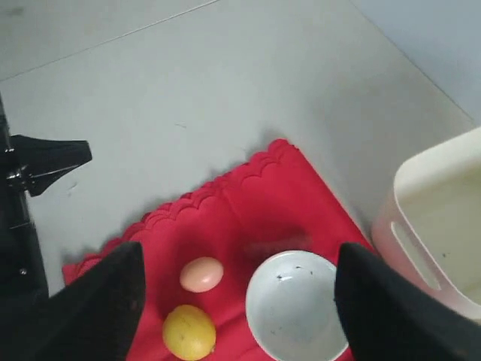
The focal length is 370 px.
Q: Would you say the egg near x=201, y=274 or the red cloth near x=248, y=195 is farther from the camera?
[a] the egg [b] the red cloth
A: b
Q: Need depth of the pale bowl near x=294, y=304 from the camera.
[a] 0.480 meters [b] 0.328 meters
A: a
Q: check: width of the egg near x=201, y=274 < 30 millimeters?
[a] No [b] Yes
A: a
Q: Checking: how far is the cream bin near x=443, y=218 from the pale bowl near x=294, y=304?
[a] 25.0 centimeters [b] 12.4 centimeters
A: a
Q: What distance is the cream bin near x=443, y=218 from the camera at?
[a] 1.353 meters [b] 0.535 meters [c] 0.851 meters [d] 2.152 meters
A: b
